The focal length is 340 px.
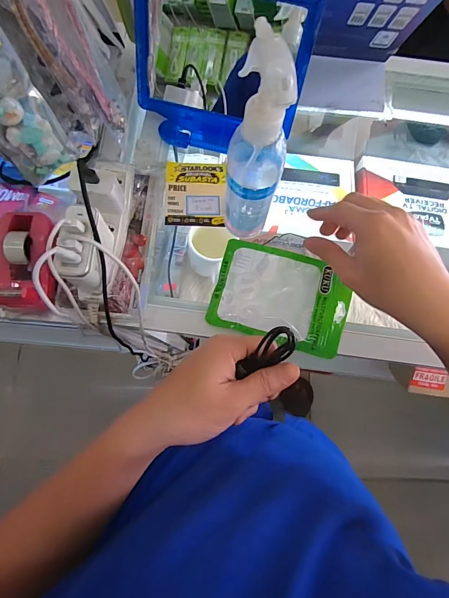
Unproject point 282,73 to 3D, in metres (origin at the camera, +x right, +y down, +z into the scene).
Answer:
(0.032, -0.122, 0.177)

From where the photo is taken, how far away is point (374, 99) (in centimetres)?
43.3

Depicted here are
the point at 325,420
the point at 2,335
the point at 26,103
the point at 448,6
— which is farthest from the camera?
the point at 325,420

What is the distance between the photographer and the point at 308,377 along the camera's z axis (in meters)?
1.398

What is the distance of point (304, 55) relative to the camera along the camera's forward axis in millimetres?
321

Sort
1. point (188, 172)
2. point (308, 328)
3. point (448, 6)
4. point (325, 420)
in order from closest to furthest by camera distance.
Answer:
1. point (308, 328)
2. point (188, 172)
3. point (448, 6)
4. point (325, 420)

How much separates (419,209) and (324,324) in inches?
15.49

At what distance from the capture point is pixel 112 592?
0.684 feet

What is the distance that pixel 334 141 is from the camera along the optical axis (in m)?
0.676

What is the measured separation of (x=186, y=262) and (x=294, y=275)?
0.909ft

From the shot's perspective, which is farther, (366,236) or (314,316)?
(314,316)

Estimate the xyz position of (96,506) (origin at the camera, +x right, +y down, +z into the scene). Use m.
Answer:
(-0.097, 0.158, 0.274)

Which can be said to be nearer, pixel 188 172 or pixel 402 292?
pixel 402 292

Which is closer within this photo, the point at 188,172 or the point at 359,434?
the point at 188,172

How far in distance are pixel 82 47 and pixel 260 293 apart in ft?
0.915

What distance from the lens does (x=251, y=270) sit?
37.7 cm

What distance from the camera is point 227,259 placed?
38.0cm

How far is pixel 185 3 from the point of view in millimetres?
1248

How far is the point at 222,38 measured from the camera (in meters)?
1.319

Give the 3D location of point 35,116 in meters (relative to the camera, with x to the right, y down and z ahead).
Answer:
(-0.159, -0.156, 0.284)

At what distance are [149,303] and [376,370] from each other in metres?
1.053

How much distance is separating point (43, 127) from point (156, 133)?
146 millimetres

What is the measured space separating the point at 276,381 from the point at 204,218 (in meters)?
0.209
